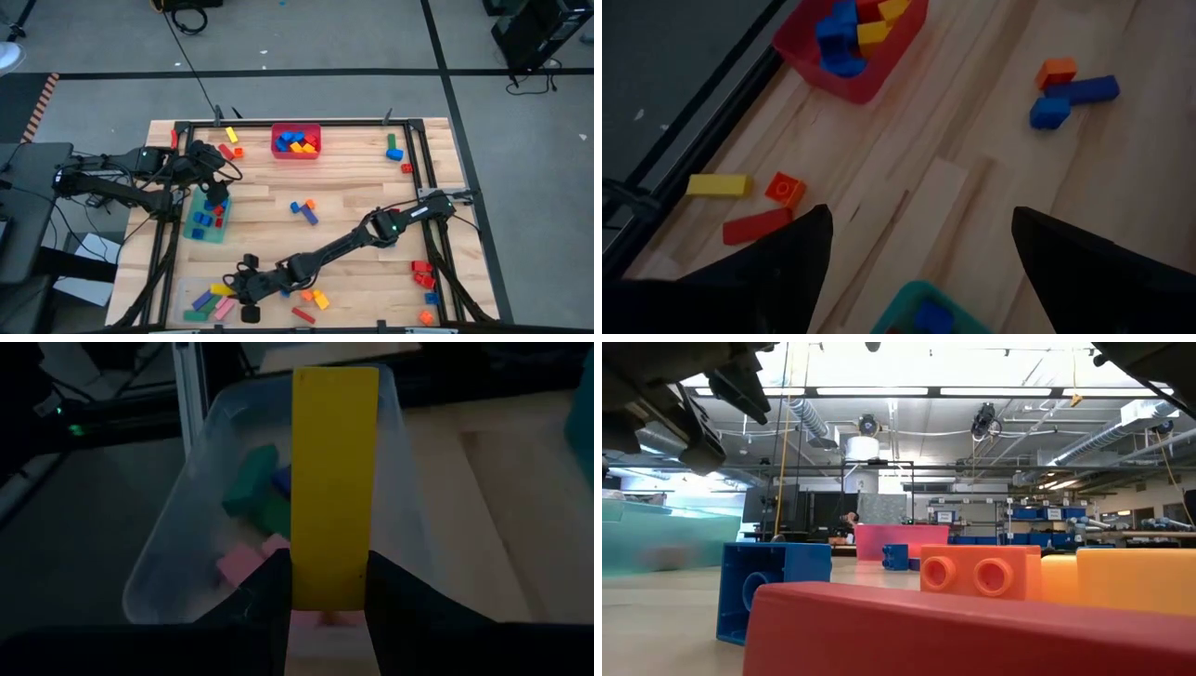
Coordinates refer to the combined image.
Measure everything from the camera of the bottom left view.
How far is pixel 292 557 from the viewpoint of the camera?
0.09m

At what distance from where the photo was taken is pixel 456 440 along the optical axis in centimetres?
23.3

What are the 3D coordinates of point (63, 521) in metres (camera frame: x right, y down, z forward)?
(-1.088, 0.048, 1.381)

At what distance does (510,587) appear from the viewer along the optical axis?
15.7 cm

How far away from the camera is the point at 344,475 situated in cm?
9.0

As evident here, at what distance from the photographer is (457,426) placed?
24.3 centimetres

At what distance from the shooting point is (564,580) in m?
0.15

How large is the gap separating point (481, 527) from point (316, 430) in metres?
0.14

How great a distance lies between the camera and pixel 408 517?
196 mm

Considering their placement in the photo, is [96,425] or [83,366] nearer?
[96,425]

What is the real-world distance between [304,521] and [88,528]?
1.53m

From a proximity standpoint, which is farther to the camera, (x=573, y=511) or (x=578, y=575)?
(x=573, y=511)

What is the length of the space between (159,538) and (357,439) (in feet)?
0.35

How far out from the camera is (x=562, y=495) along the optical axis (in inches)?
7.30

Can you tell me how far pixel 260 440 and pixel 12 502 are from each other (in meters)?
2.06

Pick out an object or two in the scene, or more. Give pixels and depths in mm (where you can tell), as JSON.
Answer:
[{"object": "clear bin", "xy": [167, 556]}, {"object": "long yellow bar", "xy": [335, 481], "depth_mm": 91}]

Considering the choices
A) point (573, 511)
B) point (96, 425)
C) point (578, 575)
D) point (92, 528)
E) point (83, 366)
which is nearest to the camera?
point (578, 575)

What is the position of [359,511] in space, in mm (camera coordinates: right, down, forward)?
(18, 0, 92)
